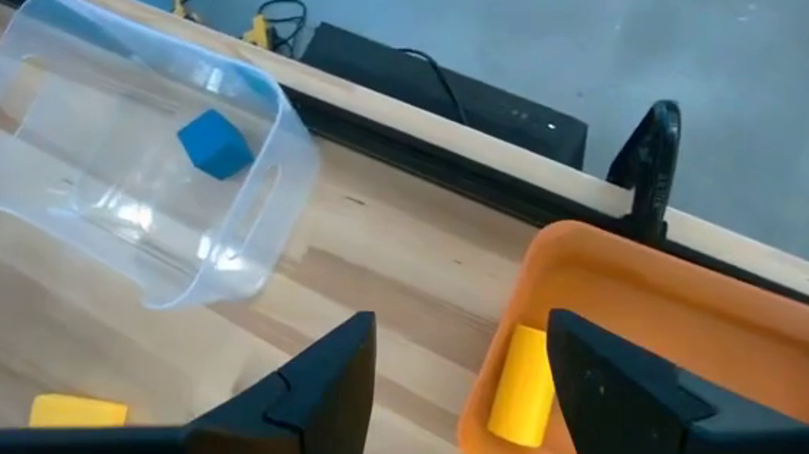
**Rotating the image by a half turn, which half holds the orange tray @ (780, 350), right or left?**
Left

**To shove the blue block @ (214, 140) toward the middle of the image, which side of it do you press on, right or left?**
Left

